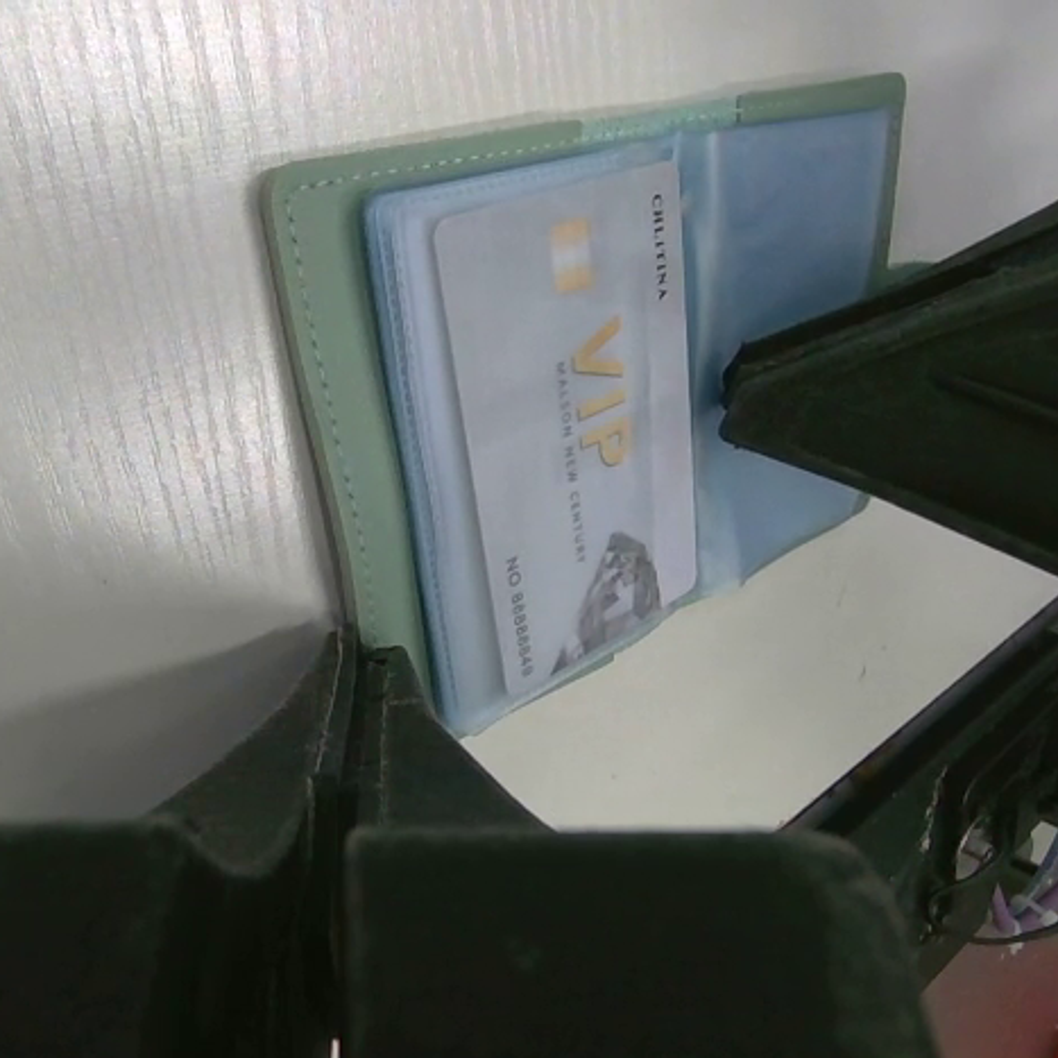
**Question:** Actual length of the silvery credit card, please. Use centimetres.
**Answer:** 8.5 centimetres

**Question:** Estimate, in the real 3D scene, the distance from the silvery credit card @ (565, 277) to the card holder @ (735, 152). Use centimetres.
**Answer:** 4.9 centimetres

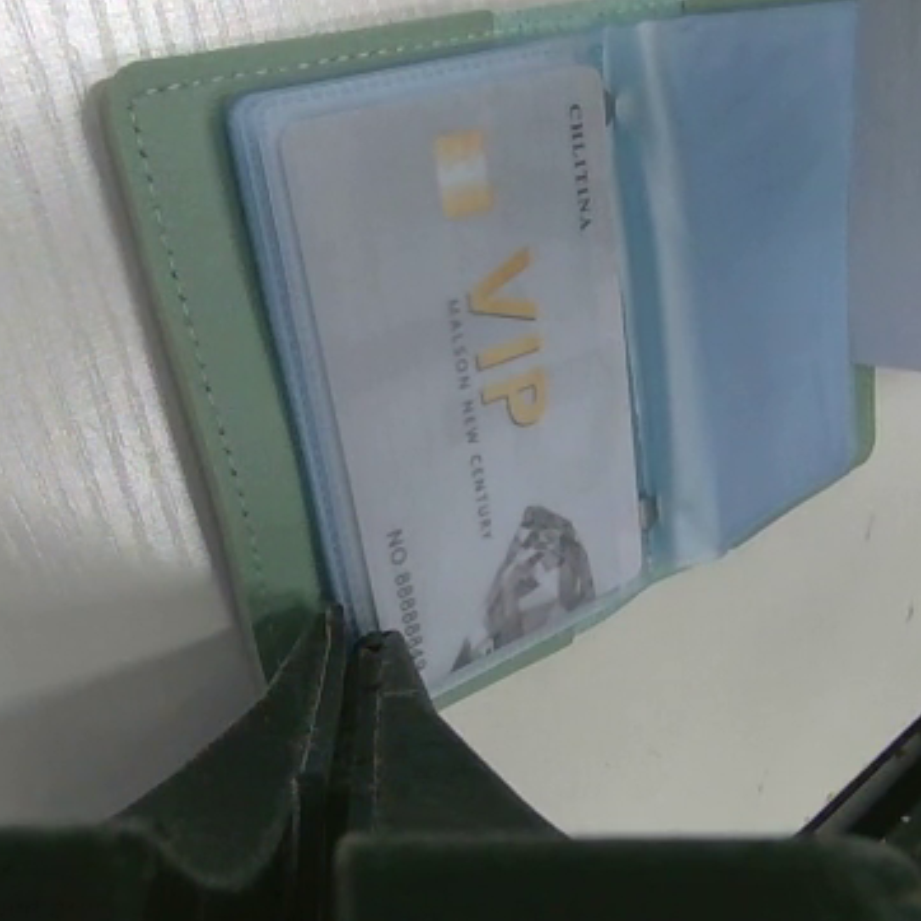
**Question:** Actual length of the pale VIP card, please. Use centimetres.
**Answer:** 8.6 centimetres

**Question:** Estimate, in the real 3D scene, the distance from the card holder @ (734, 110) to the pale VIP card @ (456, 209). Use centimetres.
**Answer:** 6.4 centimetres

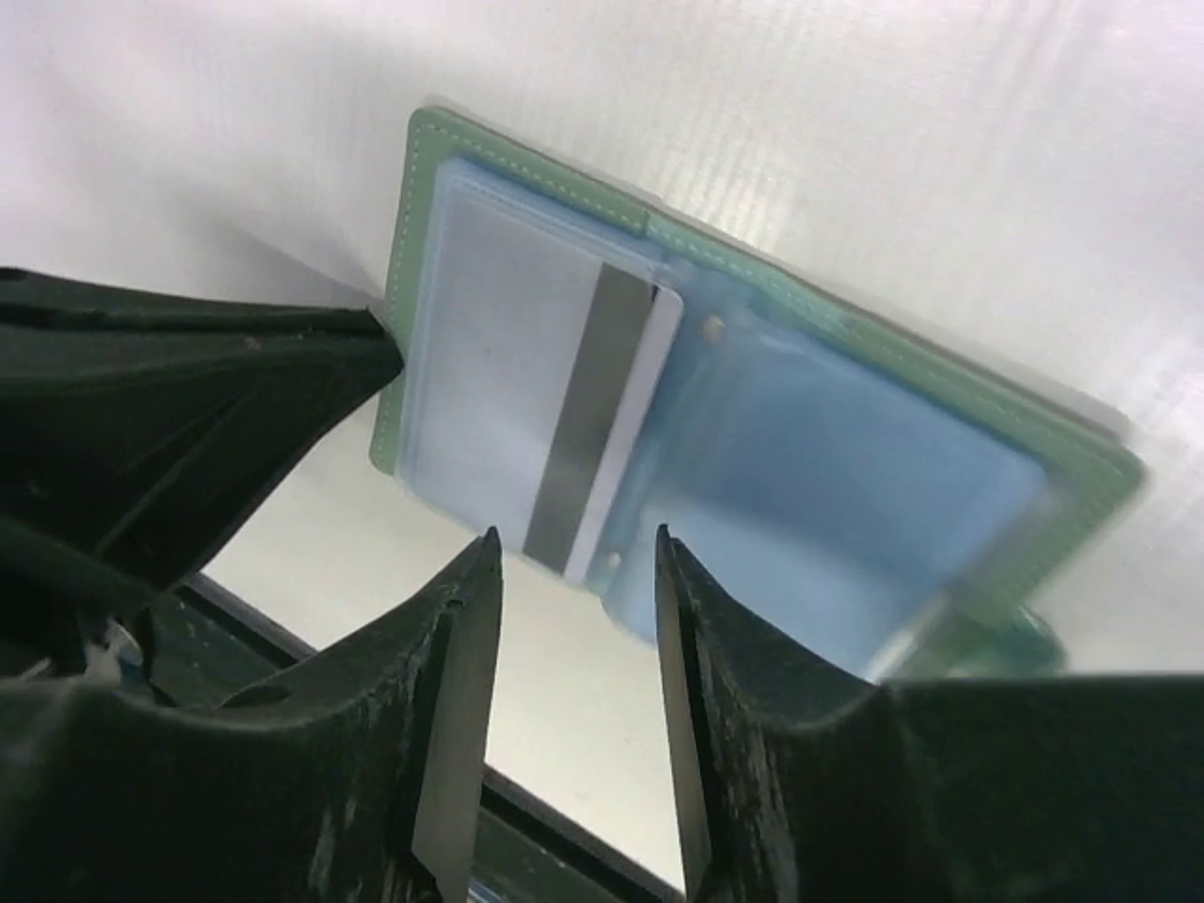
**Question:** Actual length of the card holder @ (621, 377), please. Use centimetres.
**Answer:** 16.6 centimetres

